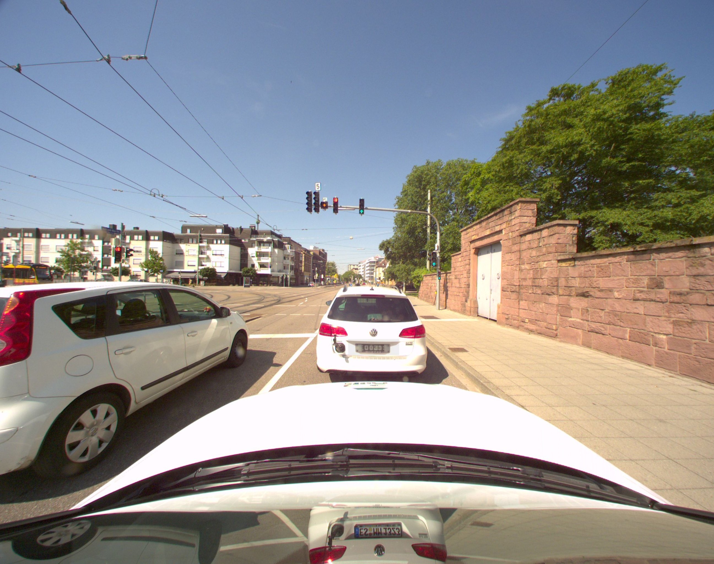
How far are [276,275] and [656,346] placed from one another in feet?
235

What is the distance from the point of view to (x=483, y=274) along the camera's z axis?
10.9 meters

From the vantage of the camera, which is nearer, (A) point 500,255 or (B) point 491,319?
(A) point 500,255

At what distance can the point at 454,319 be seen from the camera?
10.4 meters

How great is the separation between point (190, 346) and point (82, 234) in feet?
282

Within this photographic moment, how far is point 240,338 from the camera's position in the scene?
4.98 metres

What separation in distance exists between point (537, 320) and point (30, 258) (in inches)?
3846

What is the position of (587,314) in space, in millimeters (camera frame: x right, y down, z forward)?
(4678, 702, 5550)

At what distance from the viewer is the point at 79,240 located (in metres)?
61.1

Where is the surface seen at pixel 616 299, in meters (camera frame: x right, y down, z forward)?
(4.69, 0.35, 4.92)

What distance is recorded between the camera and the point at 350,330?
3.72 meters

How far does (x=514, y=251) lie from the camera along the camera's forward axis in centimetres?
809

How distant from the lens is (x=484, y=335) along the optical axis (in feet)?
23.2

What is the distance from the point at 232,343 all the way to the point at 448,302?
12318mm

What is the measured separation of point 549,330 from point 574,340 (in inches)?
28.0

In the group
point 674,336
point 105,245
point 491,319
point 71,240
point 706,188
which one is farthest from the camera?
point 105,245

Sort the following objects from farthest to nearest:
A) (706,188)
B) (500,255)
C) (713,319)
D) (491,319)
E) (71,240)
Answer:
(71,240) > (706,188) > (491,319) > (500,255) > (713,319)

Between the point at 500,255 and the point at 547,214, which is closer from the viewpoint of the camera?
the point at 500,255

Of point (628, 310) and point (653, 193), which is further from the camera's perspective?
point (653, 193)

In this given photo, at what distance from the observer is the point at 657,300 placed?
424 centimetres

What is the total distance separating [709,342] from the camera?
3587 mm

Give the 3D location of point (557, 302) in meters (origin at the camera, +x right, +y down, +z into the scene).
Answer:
(4.68, 0.52, 6.41)

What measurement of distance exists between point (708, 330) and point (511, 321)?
182 inches
